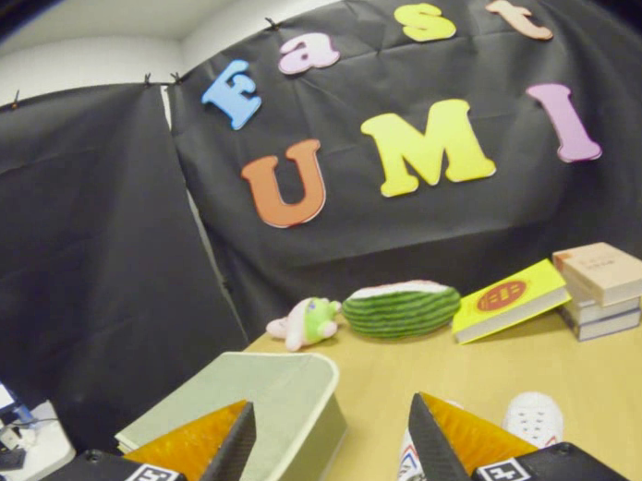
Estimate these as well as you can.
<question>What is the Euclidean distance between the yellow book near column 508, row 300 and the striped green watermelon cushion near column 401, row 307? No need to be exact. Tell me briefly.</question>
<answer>They're about 25 cm apart.</answer>
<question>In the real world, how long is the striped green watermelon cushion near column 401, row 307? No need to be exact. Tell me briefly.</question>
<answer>About 28 cm, I think.</answer>
